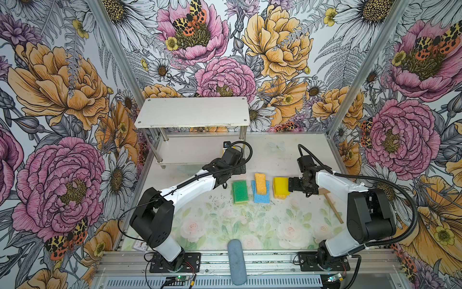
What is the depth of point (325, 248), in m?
0.661
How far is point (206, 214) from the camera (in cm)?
88.4
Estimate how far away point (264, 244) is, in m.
0.800
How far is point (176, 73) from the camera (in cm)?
96.8
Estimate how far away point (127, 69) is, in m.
0.924
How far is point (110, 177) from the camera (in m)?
0.830
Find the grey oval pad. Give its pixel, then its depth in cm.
(235, 250), 75.7 cm
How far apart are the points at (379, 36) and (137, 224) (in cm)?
119.6
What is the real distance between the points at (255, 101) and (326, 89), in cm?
40.9
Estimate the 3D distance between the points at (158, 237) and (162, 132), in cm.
72.0
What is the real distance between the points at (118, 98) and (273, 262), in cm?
103.3
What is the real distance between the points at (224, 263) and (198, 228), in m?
0.185
